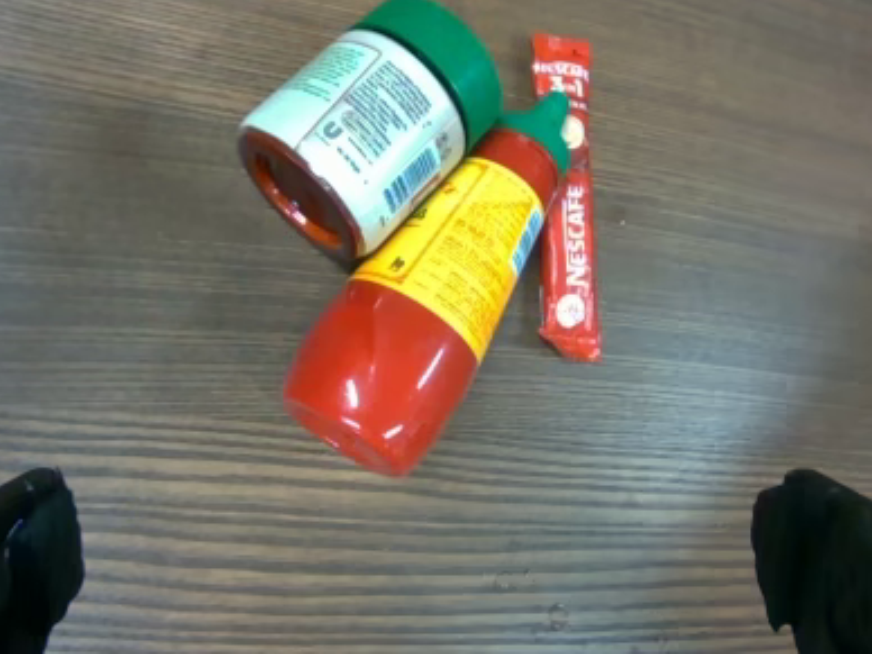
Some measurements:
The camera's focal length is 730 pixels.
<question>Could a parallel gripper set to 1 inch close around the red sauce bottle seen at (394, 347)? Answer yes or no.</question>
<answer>no</answer>
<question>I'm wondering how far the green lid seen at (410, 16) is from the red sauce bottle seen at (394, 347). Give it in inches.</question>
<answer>approx. 4.7 inches</answer>
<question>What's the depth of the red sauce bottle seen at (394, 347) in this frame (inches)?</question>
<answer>approx. 9.6 inches</answer>
